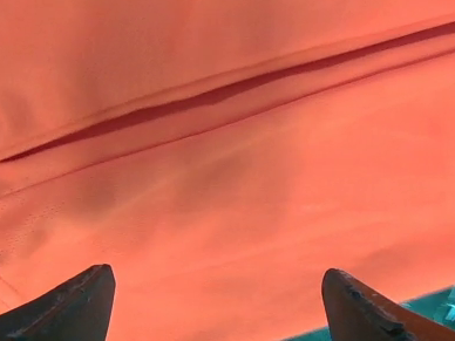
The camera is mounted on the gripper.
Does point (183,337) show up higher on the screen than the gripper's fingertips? No.
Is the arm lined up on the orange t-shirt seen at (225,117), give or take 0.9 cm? No.
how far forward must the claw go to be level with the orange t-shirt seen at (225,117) Close to 2.2 in.
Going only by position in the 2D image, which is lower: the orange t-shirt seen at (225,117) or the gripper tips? In the 2D image, the gripper tips appear lower than the orange t-shirt seen at (225,117).
